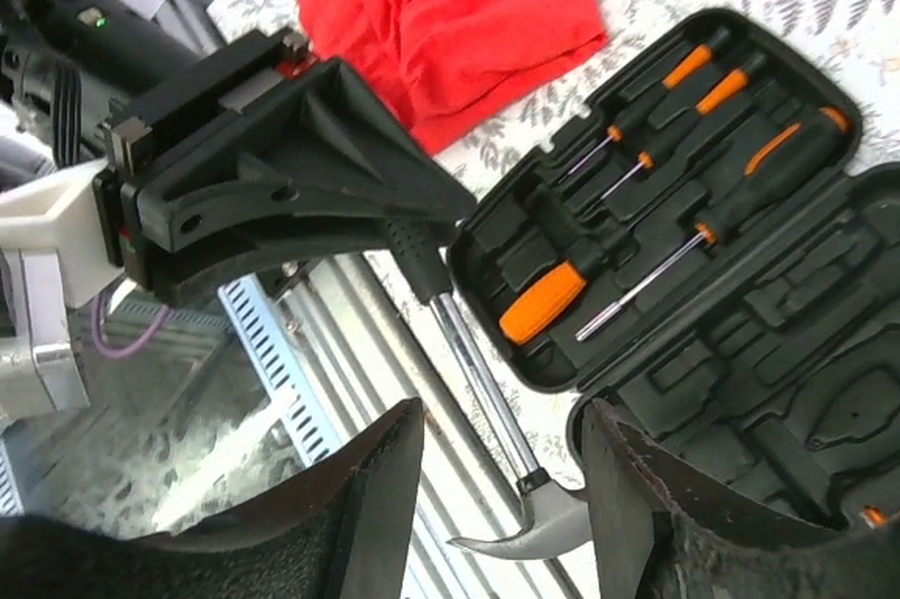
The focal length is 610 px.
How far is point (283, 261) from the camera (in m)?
0.242
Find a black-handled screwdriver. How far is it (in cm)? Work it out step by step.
Pixel: (799, 152)
Opposite edges: (579, 339), (841, 115)
Apparent size = √((841 - 579)² + (339 - 115)²) = 345 px
True size ≈ 19.8 cm
Distance from the camera = focal length · true size / apparent size = 610 · 19.8 / 345 = 35.0 cm
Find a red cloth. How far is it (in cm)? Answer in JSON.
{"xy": [453, 33], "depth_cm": 44.9}
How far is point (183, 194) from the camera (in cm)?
18.8
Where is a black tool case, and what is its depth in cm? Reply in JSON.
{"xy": [808, 361], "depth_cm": 34.9}
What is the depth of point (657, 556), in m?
0.074
